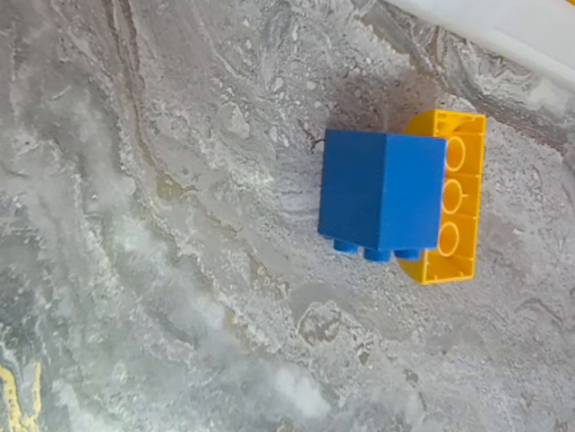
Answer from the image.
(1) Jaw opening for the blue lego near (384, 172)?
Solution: Maybe 4.4 centimetres.
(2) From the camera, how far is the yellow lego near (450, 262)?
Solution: 24.7 centimetres from the camera.
